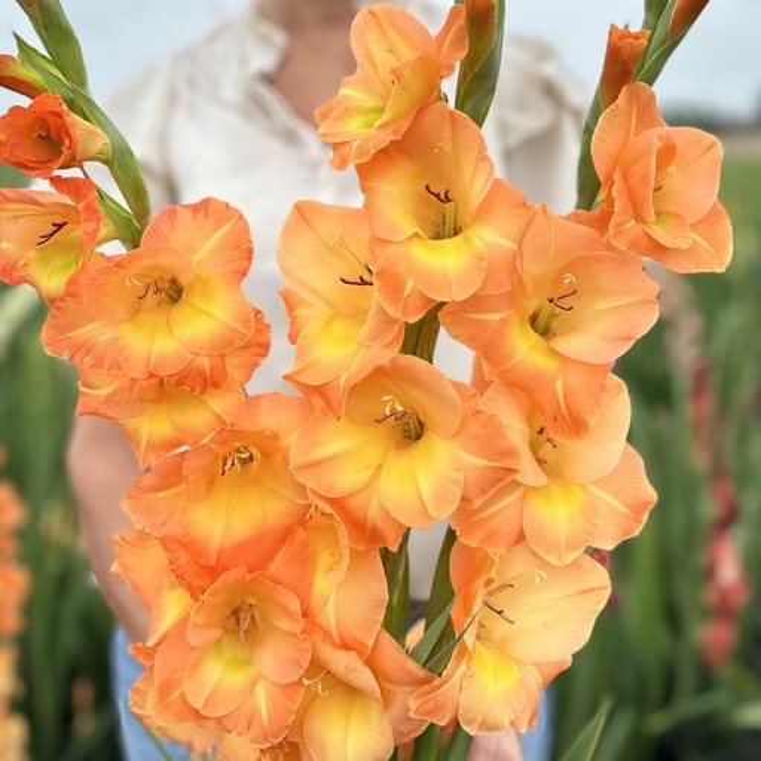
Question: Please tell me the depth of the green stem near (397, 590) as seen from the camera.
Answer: roughly 87.7 cm

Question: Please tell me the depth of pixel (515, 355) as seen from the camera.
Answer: roughly 76.4 cm

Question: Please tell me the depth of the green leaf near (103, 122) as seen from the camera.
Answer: roughly 83.2 cm

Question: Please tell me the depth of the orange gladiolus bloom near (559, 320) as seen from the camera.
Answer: roughly 79.6 cm

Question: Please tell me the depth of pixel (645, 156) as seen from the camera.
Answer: roughly 78.3 cm

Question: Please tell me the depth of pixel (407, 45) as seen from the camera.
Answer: roughly 78.8 cm

